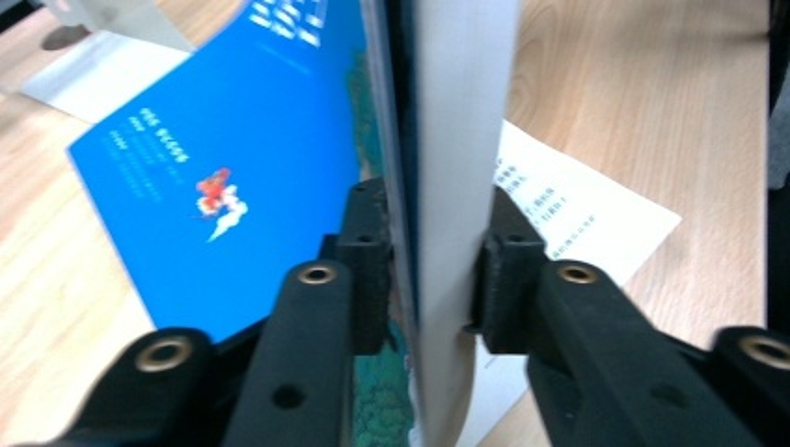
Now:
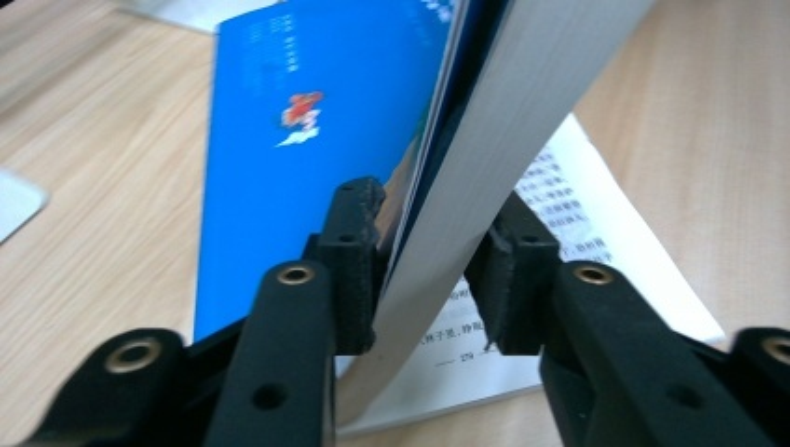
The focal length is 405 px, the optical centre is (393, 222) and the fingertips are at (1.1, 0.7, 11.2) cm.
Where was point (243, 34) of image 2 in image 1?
[106, 145]
